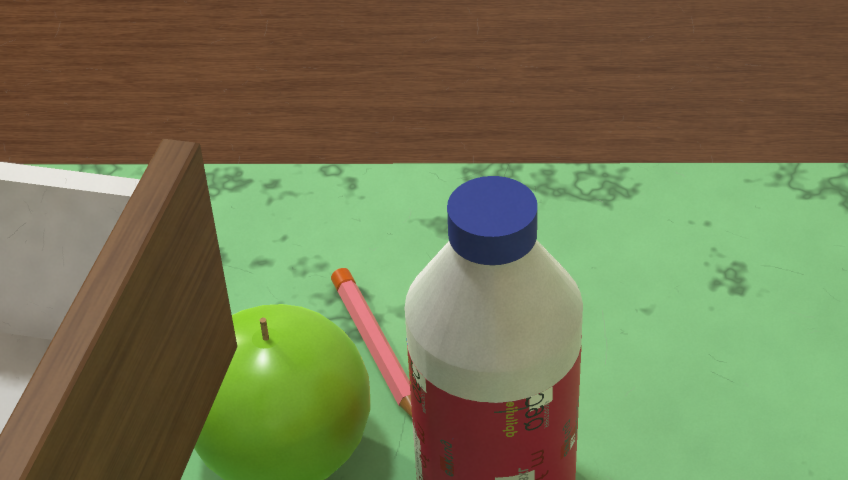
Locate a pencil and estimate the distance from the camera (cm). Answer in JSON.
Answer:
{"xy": [373, 338], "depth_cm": 66.1}

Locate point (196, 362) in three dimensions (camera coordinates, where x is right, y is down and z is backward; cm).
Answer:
(-7.2, 3.9, -47.7)

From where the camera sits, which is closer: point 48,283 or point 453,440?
point 48,283

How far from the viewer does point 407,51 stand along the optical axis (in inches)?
93.76

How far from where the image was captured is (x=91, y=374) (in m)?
0.397

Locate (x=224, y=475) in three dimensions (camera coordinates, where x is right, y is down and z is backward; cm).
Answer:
(-7.8, 9.2, -58.8)

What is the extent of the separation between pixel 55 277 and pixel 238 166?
0.271 meters

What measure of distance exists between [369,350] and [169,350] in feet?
0.711

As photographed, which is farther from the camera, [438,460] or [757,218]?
[757,218]

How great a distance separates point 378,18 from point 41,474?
2.117 meters

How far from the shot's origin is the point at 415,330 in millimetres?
524

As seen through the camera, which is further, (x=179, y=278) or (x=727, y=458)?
(x=727, y=458)

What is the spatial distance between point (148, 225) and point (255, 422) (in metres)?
0.158

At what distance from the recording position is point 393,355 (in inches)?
25.81

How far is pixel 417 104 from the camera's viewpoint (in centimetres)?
228.3

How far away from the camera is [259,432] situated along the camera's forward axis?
568 millimetres

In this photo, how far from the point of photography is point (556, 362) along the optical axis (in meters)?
0.520

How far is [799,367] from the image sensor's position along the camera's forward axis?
0.651 metres
